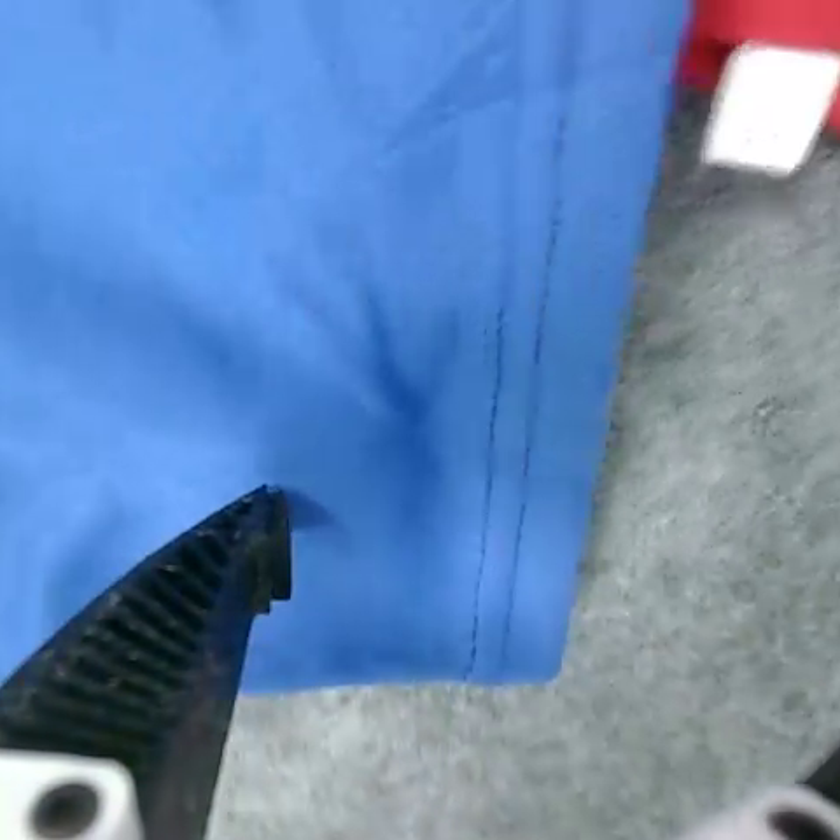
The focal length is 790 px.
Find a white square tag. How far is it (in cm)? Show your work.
Pixel: (777, 104)
Edge pixels: (713, 98), (825, 119)
Size in the image = sqrt((825 - 713)^2 + (119 - 98)^2) = 114 px
Physical size ≈ 1.6 cm
Depth = focal length * physical size / size in the image = 790 * 1.6 / 114 = 11.1 cm
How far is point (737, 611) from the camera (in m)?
0.161
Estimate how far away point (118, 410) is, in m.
0.141
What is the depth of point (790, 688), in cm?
16.7
